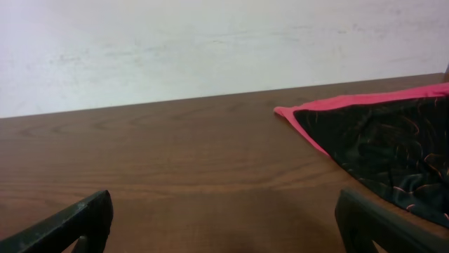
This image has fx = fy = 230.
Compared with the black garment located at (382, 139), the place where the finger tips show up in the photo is lower.
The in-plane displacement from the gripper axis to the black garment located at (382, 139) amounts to 10.4 inches to the right and 4.1 inches down.
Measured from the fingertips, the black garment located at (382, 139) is 15.1 inches away.
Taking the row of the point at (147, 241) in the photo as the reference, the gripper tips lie above it.
